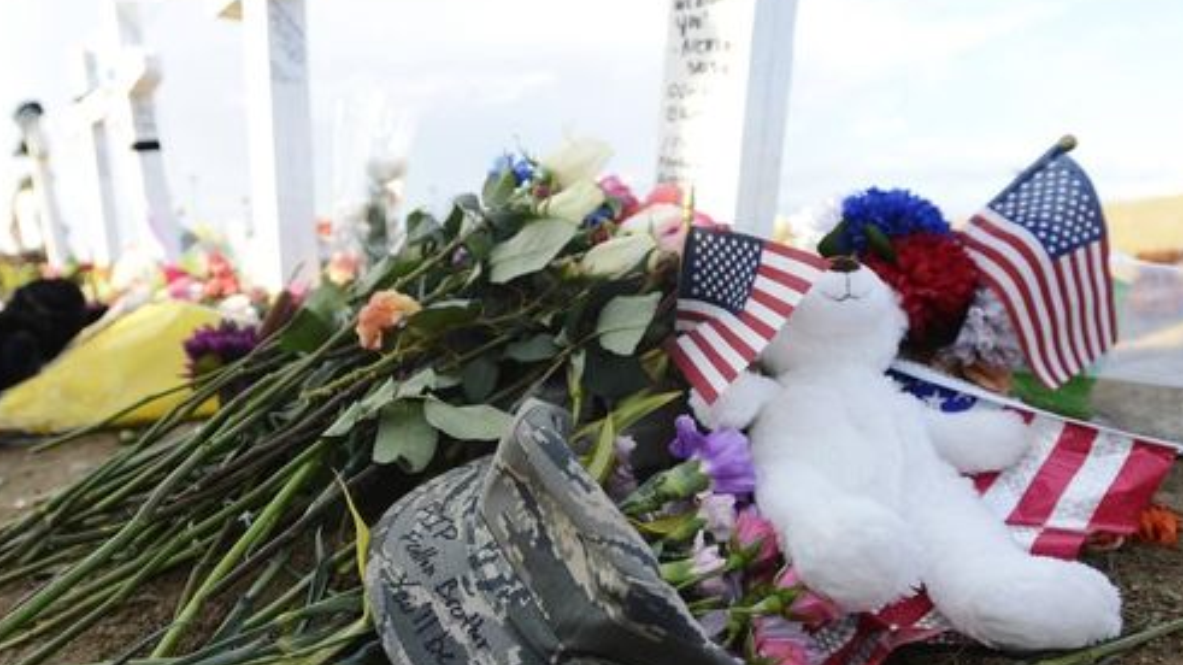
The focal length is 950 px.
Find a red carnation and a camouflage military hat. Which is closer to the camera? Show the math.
Red carnation: pixel (928, 283), depth ≈ 67.1 cm
Camouflage military hat: pixel (545, 620), depth ≈ 47.9 cm
Comparison: 47.9 < 67.1
Closer: camouflage military hat
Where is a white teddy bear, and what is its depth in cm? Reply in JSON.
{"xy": [895, 480], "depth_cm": 55.7}
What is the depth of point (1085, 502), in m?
0.595
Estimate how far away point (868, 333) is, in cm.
61.7
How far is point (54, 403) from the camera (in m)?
1.135
